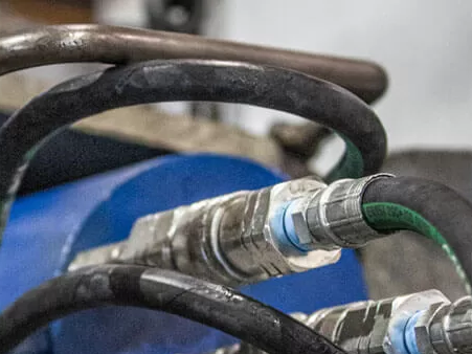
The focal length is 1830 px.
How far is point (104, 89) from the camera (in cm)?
83.3
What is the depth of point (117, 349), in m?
0.919
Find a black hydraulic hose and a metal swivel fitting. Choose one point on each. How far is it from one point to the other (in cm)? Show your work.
Black hydraulic hose: pixel (238, 326), depth ≈ 80.5 cm
Metal swivel fitting: pixel (249, 233), depth ≈ 81.7 cm
Offset across the image ≈ 4.2 cm
Depth offset = 81.7 − 80.5 = 1.2 cm
Total distance = √(offset across the image² + depth offset²) = √(4.2² + 1.2²) = 4.4 cm
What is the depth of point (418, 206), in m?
0.717
